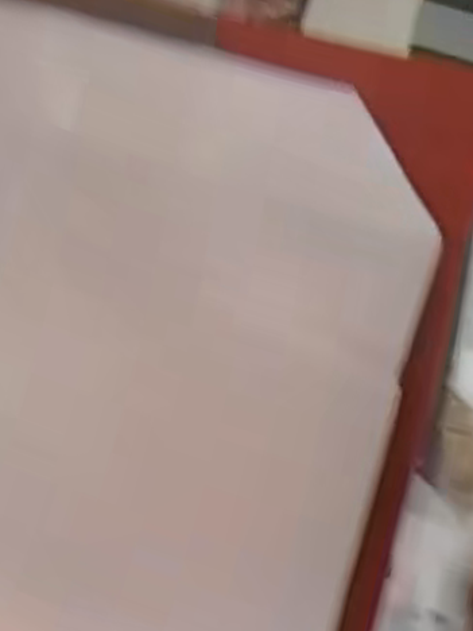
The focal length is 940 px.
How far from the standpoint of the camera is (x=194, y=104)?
0.40m

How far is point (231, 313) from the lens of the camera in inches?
14.38

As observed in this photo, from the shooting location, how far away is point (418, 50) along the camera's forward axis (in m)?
1.60

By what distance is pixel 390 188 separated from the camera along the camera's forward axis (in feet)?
1.24

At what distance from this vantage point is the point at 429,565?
46.33 inches

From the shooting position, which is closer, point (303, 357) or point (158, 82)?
point (303, 357)

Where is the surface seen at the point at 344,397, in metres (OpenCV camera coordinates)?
(0.039, 0.029, 0.341)

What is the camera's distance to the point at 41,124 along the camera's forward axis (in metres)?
0.40

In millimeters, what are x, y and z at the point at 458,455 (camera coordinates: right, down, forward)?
(304, 192, 1303)

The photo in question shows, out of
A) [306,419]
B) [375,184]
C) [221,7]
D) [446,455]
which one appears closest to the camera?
[306,419]

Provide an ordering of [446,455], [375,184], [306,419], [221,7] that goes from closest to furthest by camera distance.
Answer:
[306,419]
[375,184]
[221,7]
[446,455]

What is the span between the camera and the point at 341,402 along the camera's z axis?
0.34 m

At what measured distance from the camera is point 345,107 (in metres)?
0.39

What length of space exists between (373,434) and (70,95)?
0.19 meters

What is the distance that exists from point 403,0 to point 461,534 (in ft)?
3.28

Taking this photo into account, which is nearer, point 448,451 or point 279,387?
point 279,387

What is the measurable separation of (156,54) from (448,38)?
4.292 ft

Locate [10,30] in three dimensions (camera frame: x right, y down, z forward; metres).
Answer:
(-0.097, -0.121, 0.404)

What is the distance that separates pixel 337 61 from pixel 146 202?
1262 millimetres

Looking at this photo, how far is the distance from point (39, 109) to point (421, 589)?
3.065 ft

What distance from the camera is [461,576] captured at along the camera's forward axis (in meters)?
1.17

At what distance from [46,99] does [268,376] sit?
0.15 m

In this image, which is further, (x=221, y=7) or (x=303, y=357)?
(x=221, y=7)
